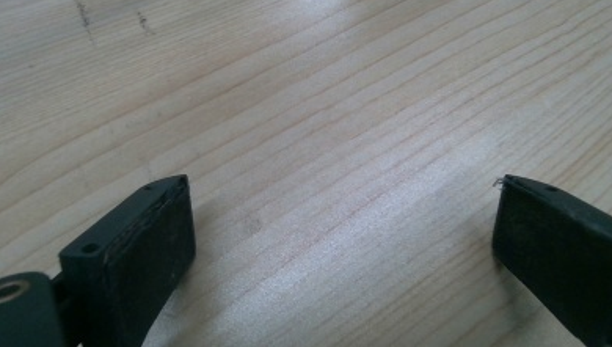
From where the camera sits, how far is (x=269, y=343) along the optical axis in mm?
87

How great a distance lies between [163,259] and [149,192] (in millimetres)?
15

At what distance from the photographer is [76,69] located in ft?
0.42

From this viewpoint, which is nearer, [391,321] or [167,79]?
[391,321]

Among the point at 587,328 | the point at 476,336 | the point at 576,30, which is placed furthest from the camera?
the point at 576,30

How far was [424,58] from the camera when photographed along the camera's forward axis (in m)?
0.13

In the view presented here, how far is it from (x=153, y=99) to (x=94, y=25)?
0.162 ft

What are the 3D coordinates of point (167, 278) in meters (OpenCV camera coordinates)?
(-0.030, 0.023, 0.073)

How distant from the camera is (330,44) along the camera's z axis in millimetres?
133

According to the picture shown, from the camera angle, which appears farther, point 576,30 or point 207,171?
point 576,30

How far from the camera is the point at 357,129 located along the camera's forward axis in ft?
0.38

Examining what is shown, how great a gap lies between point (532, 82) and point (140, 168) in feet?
0.46

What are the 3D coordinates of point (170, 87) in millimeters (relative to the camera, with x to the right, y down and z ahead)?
(-50, -32, 124)

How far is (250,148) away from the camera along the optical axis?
0.369ft

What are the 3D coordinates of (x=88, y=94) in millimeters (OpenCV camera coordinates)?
(-79, -29, 123)

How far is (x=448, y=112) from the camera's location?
0.387ft

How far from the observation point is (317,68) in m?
0.13

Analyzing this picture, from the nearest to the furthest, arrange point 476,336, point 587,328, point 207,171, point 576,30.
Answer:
point 587,328 → point 476,336 → point 207,171 → point 576,30

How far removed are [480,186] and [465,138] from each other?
0.68 inches

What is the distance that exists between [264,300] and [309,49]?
0.303ft

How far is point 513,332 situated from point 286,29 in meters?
0.13

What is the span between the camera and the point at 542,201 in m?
0.07

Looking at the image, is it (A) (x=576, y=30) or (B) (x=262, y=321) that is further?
(A) (x=576, y=30)
